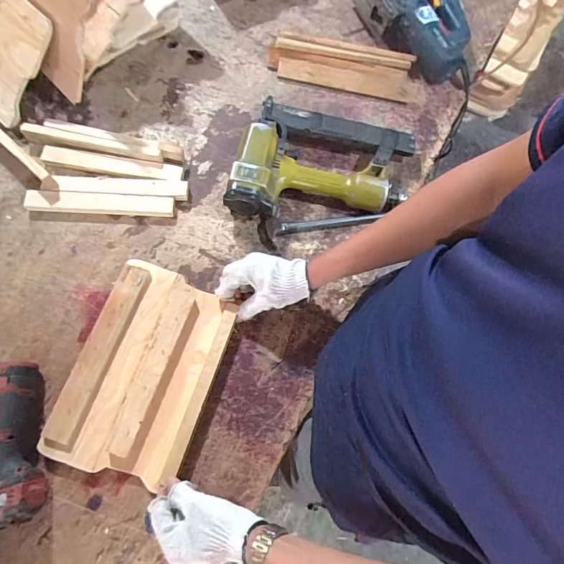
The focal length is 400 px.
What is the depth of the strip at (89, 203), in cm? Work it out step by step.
Edges: (24, 201), (175, 207)
Real size ≈ 24.4 cm
Size in pixels = √((175 - 24)² + (207 - 201)²) = 151 px
Distance from the camera = focal length · real size / size in pixels = 400 · 24.4 / 151 = 64.6 cm
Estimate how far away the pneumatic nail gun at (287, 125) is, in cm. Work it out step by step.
Edges: (237, 153), (414, 153)
Real size ≈ 29.6 cm
Size in pixels = 414 - 237 = 177 px
Distance from the camera = focal length · real size / size in pixels = 400 · 29.6 / 177 = 66.9 cm
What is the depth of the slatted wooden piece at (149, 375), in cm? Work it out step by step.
Edges: (173, 271), (95, 473)
Real size ≈ 30.4 cm
Size in pixels = √((173 - 95)² + (473 - 271)²) = 217 px
Distance from the camera = focal length · real size / size in pixels = 400 · 30.4 / 217 = 56.0 cm
